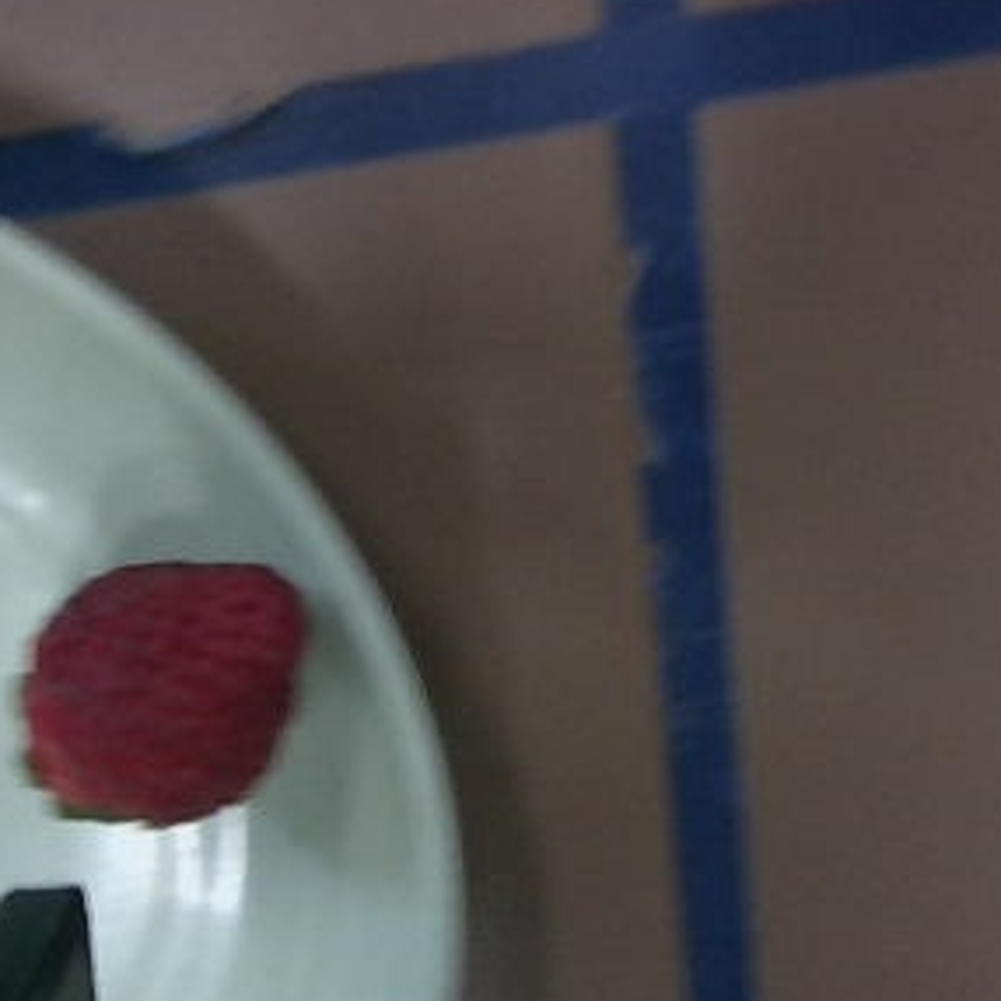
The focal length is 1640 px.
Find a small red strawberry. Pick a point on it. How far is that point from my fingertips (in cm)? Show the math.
Where the fingertips would meet: pixel (580, 930), depth ≈ 15.9 cm
Small red strawberry: pixel (159, 687), depth ≈ 18.1 cm
Forward = object depth - fingertip depth = 18.1 - 15.9 = 2.2 cm
Right of the fingertips ≈ -4.5 cm
Down from the fingertips ≈ -2.1 cm
Straight-line distance = √(forward² + right² + down²) = √(2.2² + (-4.5)² + (-2.1)²) = 5.4 cm
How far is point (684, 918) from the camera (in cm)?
22.3
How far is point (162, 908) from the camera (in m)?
0.218
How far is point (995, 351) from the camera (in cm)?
19.5
